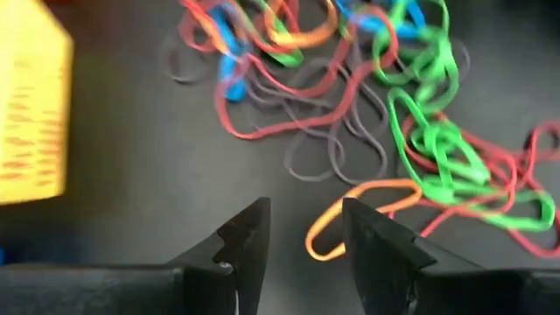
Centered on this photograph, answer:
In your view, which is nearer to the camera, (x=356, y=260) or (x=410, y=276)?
(x=410, y=276)

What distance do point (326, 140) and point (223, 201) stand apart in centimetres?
8.0

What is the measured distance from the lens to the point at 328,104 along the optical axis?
0.632 feet

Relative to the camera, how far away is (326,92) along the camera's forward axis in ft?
0.643

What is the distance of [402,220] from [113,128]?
0.687 feet

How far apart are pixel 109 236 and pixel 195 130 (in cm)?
9.1

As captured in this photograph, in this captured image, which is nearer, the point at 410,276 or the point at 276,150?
the point at 410,276

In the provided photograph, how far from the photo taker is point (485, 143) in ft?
0.594

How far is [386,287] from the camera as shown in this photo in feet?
0.232

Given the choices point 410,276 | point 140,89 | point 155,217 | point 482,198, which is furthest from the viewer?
point 140,89

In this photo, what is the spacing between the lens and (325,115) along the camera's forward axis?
0.193 meters

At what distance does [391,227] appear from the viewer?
7.9cm

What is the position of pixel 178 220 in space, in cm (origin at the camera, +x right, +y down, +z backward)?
(-7.0, 4.0, -18.8)

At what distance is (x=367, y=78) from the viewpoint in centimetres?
19.7

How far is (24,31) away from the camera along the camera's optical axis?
17.1 cm

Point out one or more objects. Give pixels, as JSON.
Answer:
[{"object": "orange band", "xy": [363, 200]}]

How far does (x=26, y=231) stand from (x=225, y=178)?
144 millimetres

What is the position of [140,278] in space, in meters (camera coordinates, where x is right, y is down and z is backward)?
(-0.017, 0.014, -0.034)
